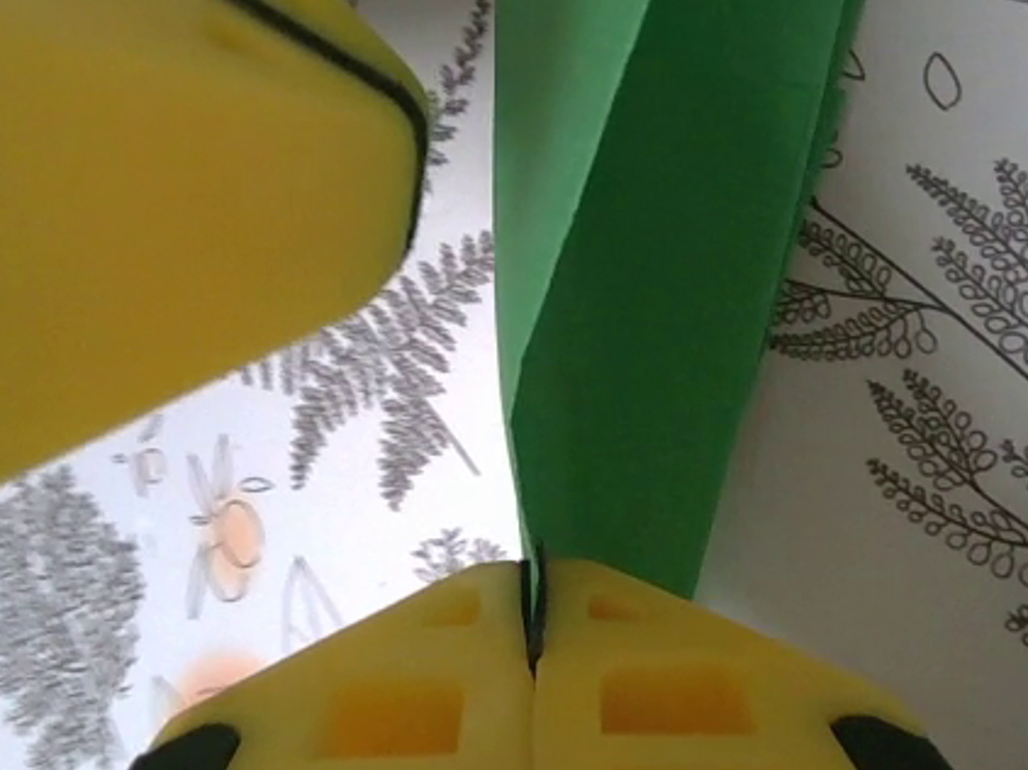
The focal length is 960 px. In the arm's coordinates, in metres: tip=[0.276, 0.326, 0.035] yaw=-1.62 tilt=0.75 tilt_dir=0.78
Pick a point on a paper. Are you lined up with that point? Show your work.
Paper: pixel (637, 261)
Spot straight below the gripper: (609, 570)
Error right in the image: about 0.004 m
Error up in the image: about 0.034 m
Image right, in the arm's axes = (cos(yaw), sin(yaw)) = (cos(-1.62), sin(-1.62)) = (-0.049, -0.999)
Image up, in the arm's axes = (-sin(yaw), cos(yaw)) = (0.999, -0.049)
Move = error right * image right + error up * image up = 0.004 * (-0.049, -0.999) + 0.034 * (0.999, -0.049) = (0.034, -0.006) m
Goal = tip + move = (0.276, 0.326) + (0.034, -0.006) = (0.310, 0.320) m
Length of the move = sqrt(0.034^2 + (-0.006)^2) = 0.035 m
Lined up (within 0.02 m)? 0.035 >= 0.02, so no
